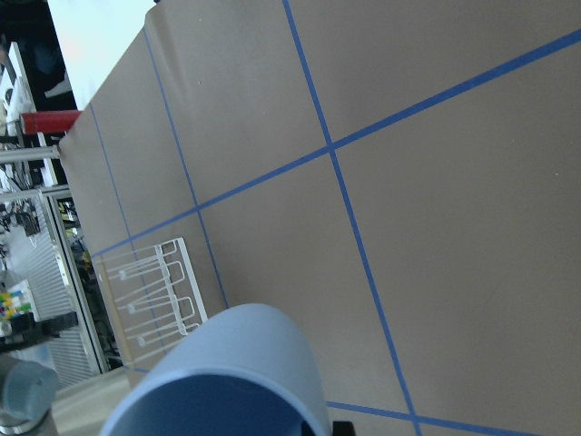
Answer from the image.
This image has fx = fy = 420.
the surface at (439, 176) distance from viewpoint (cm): 48.5
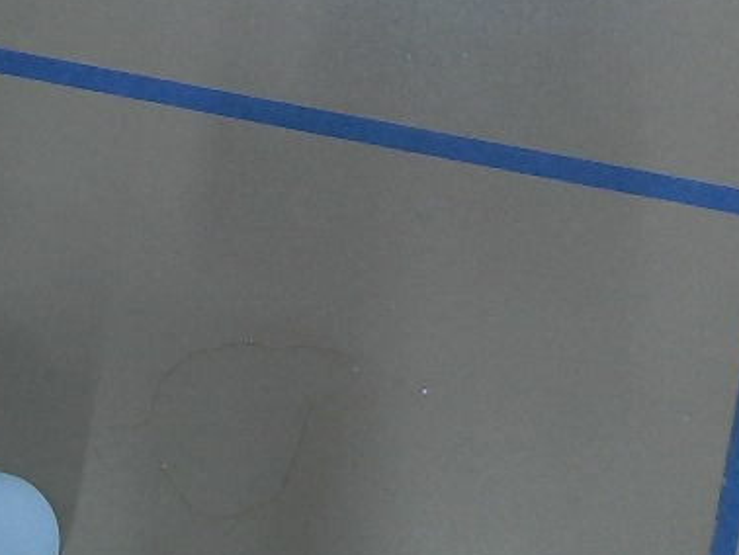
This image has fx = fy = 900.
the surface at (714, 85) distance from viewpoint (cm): 36.2
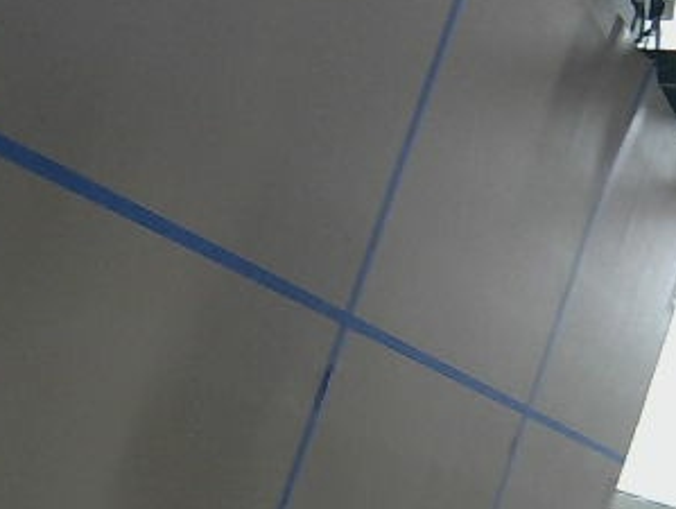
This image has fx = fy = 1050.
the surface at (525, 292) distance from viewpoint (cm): 104.1
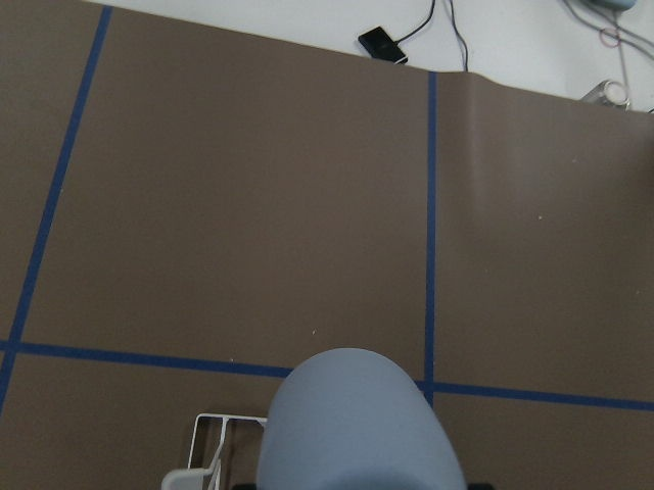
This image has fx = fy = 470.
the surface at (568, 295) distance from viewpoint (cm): 55.9
